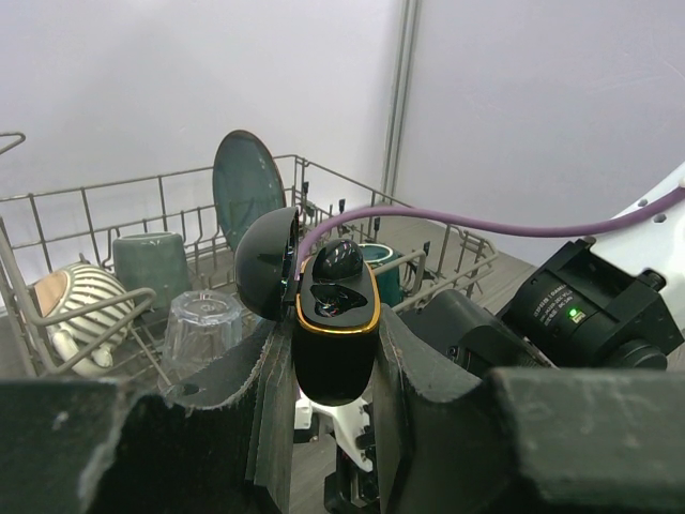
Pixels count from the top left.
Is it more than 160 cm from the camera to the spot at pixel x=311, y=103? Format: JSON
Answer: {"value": false}
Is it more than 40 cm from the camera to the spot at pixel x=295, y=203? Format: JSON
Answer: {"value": true}
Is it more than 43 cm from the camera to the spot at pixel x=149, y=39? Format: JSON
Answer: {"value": true}
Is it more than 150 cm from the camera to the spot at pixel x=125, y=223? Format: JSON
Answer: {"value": false}
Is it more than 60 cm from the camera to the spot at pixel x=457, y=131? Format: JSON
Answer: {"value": true}
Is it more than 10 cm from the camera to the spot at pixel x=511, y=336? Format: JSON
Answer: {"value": true}
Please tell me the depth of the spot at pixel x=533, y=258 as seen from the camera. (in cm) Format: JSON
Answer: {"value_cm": 84}
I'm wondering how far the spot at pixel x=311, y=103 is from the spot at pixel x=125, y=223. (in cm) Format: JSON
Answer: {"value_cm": 42}
